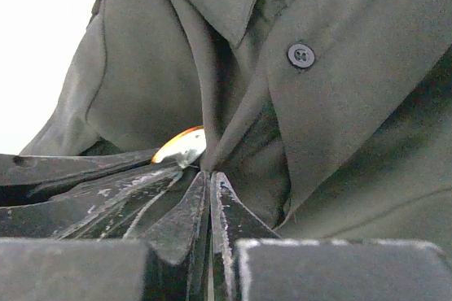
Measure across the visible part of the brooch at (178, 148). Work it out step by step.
True span ≈ 1.9 cm
Endpoints: (172, 137), (189, 165)
Span in the image = √((189 − 172)² + (165 − 137)²) = 33 px
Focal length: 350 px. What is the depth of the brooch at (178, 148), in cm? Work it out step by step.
Distance = focal length × true span / span in the image = 350 × 1.9 / 33 = 20.2 cm
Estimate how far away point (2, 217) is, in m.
0.13
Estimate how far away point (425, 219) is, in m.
0.19
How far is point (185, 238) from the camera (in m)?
0.08
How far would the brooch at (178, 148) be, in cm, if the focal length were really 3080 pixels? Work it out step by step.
Distance = focal length × true span / span in the image = 3080 × 1.9 / 33 = 177.3 cm
